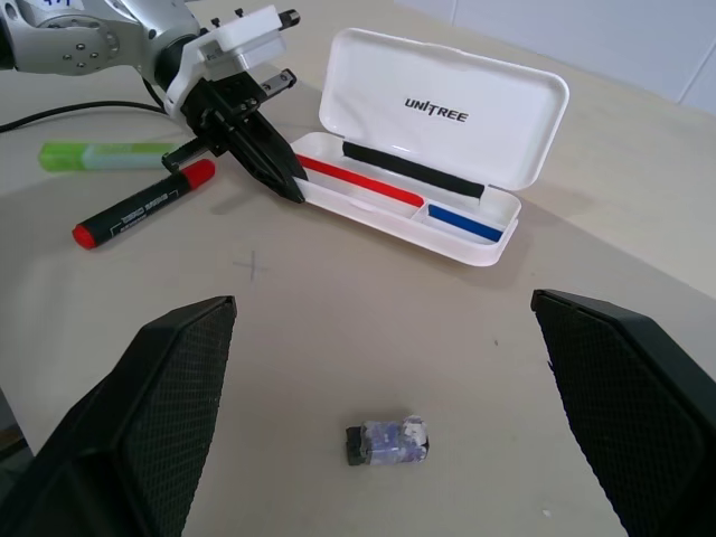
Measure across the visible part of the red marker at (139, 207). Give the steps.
Actual span ~ 12.0 cm
Endpoints: (76, 241), (214, 168)
Span in the image = sqrt((214 - 76)**2 + (241 - 168)**2) = 156 px
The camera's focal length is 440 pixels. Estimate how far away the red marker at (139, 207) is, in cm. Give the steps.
Depth = focal length * actual span / span in the image = 440 * 12.0 / 156 = 33.8 cm
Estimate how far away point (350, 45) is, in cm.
35.1
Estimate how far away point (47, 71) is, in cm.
29.5
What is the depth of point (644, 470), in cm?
6.5
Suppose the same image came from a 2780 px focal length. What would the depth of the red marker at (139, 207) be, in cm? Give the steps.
Depth = focal length * actual span / span in the image = 2780 * 12.0 / 156 = 213.8 cm
